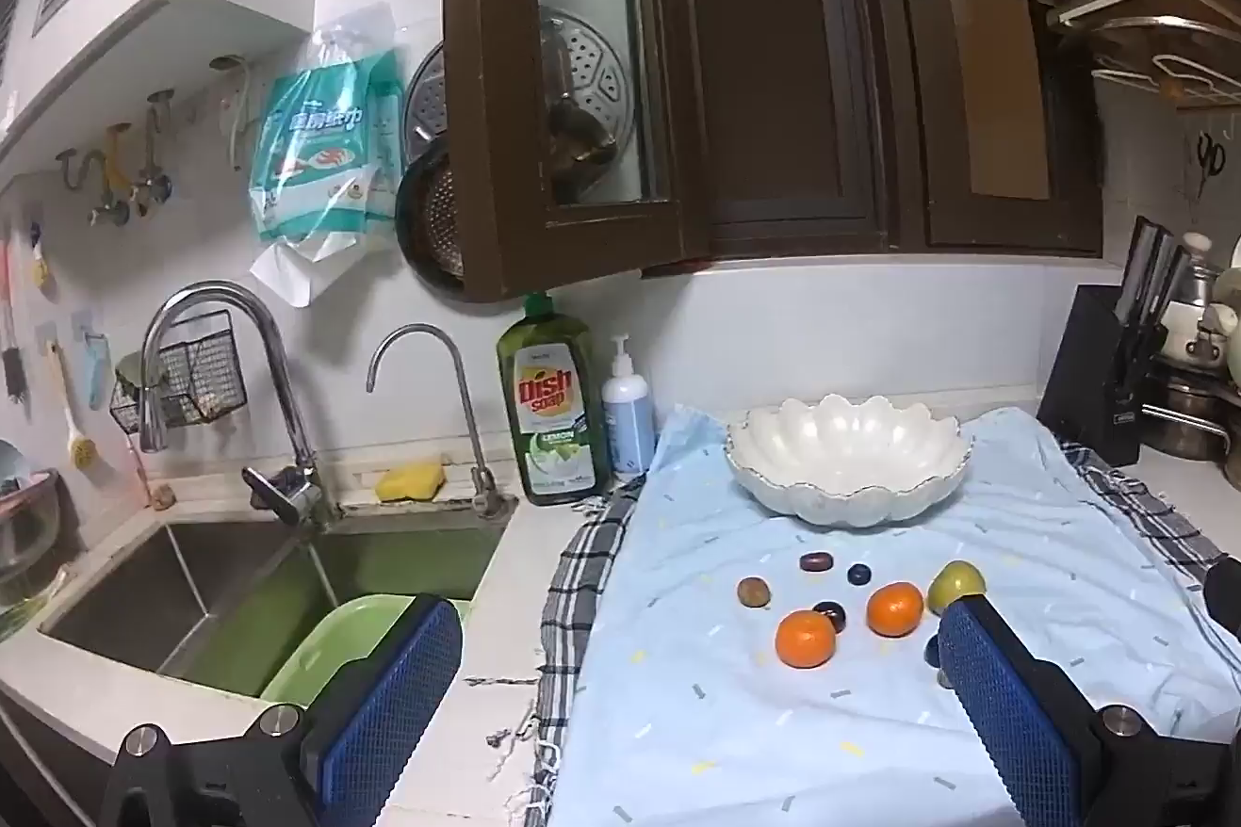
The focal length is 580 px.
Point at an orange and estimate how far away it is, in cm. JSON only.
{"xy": [803, 637], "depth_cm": 39.7}
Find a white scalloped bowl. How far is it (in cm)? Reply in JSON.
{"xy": [829, 462], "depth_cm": 72.3}
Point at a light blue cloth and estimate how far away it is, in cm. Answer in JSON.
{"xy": [735, 798], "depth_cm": 29.5}
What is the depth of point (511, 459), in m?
0.77
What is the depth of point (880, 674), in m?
0.38
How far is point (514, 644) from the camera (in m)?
0.45
